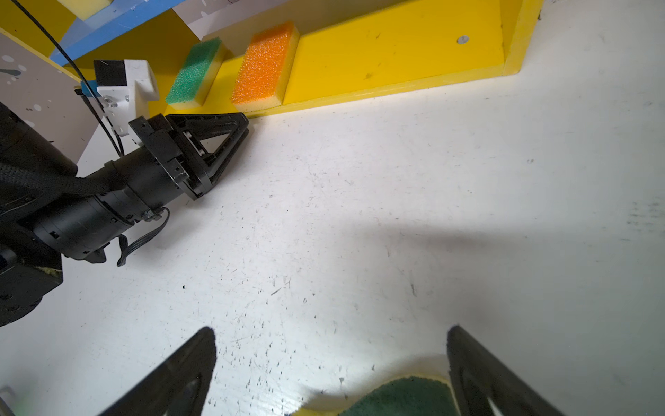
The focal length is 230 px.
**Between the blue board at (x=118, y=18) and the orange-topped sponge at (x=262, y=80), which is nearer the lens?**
The blue board is nearer.

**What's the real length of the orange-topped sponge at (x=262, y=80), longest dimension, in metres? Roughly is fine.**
I'd put the orange-topped sponge at (x=262, y=80) at 0.12 metres.

